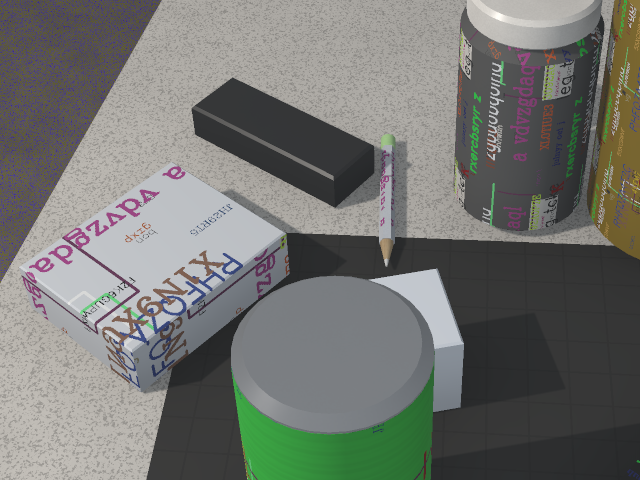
Comparing how far the box @ (156, 273) and the spot at pixel (151, 29) are from the camera, the farther is the spot at pixel (151, 29).
The distance between the lens and the block @ (284, 141) is 63.5 cm.
A straight line from the block @ (284, 141) to the pencil @ (387, 196) would be 6.0 cm long.
The spot at pixel (198, 97) appears at a camera distance of 69.8 cm.
Taking the spot at pixel (452, 330) as the reference, the pencil @ (387, 196) is farther away by 11.1 cm.
From where the picture was taken, the spot at pixel (273, 478) is about 41.6 cm away.
